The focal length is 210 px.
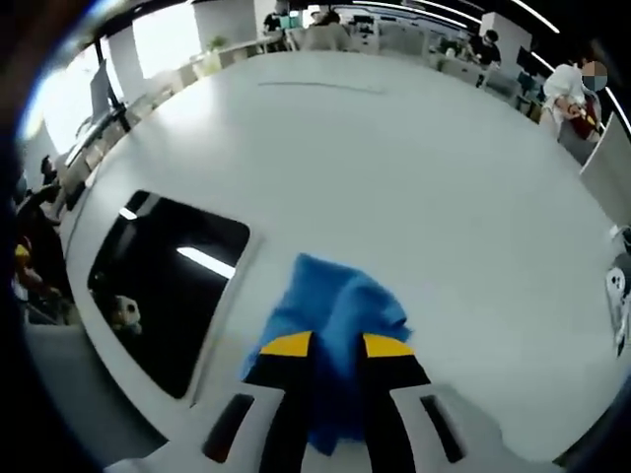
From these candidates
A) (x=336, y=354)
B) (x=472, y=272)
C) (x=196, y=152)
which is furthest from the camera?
(x=196, y=152)

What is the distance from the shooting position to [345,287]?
0.112m

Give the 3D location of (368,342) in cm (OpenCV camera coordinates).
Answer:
(2.0, 5.0, 9.3)

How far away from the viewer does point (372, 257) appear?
15.3 cm

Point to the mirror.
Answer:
(168, 281)

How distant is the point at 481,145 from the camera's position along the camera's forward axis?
255 mm

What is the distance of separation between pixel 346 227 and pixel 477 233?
0.131m

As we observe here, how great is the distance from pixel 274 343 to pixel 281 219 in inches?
4.17

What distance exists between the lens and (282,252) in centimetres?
15.5

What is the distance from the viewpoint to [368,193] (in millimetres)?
185

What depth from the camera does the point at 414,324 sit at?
0.127 meters

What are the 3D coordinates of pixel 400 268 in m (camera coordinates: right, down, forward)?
(0.055, 0.020, 0.148)

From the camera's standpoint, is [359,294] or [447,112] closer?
[359,294]

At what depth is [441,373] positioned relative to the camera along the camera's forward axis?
4.21 inches

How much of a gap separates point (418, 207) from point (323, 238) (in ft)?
0.307

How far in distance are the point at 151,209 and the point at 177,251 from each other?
9.1 centimetres

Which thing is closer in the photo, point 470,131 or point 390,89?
point 470,131

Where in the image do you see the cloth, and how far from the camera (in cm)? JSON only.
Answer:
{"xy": [340, 296], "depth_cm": 11.0}

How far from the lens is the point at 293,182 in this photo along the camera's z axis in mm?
192
